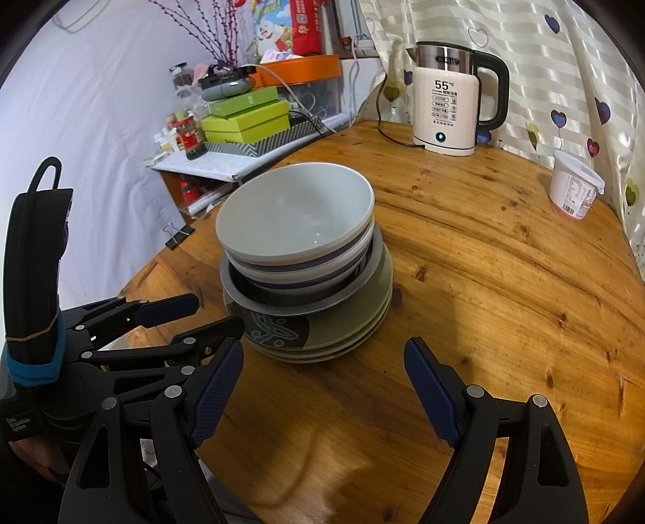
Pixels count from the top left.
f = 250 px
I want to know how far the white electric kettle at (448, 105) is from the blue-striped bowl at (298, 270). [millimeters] 442mm
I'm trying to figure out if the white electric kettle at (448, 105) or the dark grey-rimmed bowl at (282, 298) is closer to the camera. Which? the dark grey-rimmed bowl
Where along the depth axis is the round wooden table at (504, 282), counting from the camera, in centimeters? 20.6cm
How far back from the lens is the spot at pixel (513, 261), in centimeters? 22.1cm
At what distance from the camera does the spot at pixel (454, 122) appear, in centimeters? 35.7cm
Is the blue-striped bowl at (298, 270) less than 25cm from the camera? yes
